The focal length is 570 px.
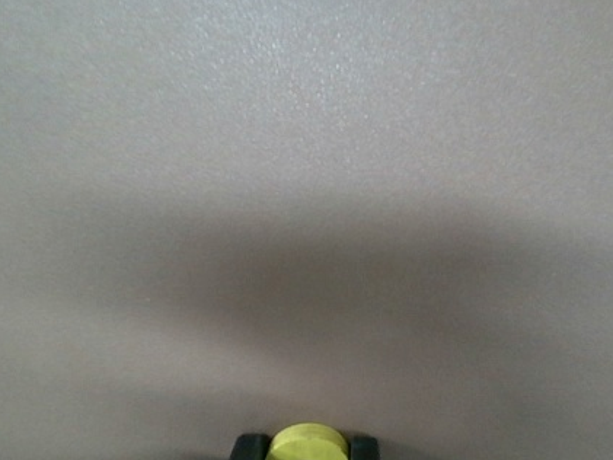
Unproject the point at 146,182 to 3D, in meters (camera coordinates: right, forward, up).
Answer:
(-0.041, 0.147, 0.012)

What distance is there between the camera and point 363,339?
15.0 cm

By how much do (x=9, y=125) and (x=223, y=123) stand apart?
54 mm

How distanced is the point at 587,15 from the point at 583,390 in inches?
3.87

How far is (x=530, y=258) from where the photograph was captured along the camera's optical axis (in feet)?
0.476

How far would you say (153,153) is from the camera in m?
0.146

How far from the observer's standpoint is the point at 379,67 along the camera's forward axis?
14.1cm

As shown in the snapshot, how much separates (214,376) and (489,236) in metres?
0.083

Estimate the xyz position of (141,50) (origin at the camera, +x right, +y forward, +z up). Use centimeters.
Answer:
(-4.0, 14.3, 4.4)

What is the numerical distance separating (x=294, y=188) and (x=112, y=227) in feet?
0.159

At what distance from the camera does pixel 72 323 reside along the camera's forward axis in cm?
15.4

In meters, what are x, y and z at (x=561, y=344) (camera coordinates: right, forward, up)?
(0.069, 0.148, -0.031)

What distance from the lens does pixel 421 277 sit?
0.147m

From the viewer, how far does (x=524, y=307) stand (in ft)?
0.482

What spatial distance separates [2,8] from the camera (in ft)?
0.470

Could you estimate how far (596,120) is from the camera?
13.9 cm

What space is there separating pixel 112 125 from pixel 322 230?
0.059 m

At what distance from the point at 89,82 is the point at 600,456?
170 millimetres
